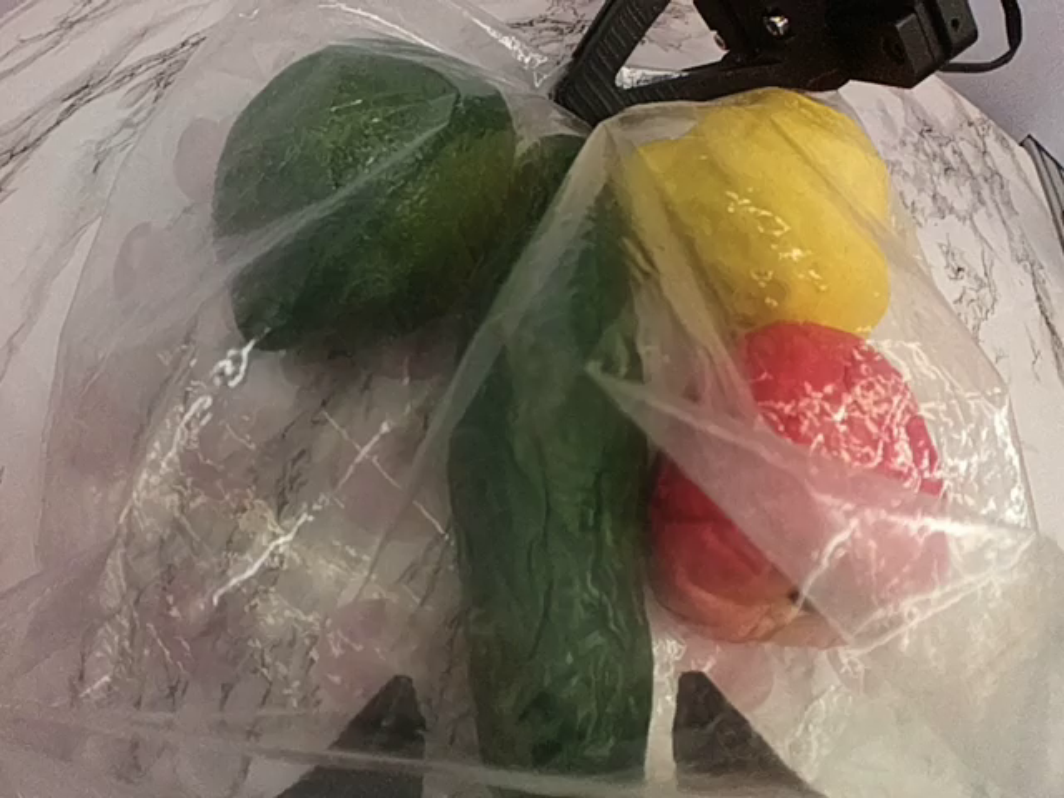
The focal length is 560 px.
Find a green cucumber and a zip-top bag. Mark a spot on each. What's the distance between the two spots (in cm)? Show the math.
Green cucumber: at (557, 549), depth ~ 9.2 cm
Zip-top bag: at (250, 499), depth ~ 11.7 cm
Offset across the image ~ 7.0 cm
Depth offset = 11.7 - 9.2 = 2.5 cm
Total distance = sqrt(offset across the image**2 + depth offset**2) = sqrt(7.0**2 + 2.5**2) = 7.4 cm
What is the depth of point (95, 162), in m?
0.15
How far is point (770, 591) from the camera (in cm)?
9.4
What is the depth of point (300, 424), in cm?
12.6
